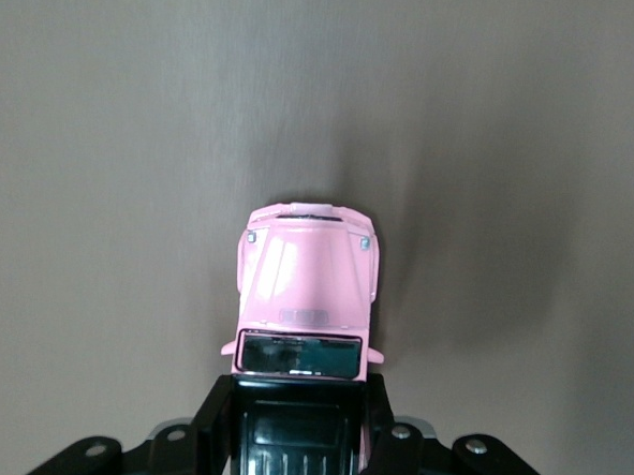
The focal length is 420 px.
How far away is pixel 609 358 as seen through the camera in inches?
6.86

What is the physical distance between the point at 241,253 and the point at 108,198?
63 millimetres

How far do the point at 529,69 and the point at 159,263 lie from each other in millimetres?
164

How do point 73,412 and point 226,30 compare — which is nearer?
point 226,30

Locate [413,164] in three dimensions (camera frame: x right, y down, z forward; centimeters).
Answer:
(3.8, -2.8, 16.2)

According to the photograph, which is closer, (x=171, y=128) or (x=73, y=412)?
(x=171, y=128)

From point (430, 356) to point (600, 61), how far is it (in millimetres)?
132

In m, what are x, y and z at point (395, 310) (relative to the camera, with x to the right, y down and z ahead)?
(0.033, 0.031, 0.174)

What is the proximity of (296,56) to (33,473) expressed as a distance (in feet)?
0.490

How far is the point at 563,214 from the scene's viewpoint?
0.163 m

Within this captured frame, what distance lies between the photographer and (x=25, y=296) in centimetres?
17.9

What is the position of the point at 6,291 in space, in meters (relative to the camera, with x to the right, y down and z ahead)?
(-0.133, 0.023, 0.179)

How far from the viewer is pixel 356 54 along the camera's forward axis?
0.509 ft

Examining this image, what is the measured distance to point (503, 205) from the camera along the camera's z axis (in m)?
0.164

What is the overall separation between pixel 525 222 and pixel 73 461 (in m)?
0.168

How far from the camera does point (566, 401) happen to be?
0.587ft

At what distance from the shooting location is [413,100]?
0.157 meters

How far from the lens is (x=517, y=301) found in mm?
171

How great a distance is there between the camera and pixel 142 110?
16.2 centimetres

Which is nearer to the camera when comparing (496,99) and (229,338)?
(496,99)

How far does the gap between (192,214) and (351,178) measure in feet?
0.216
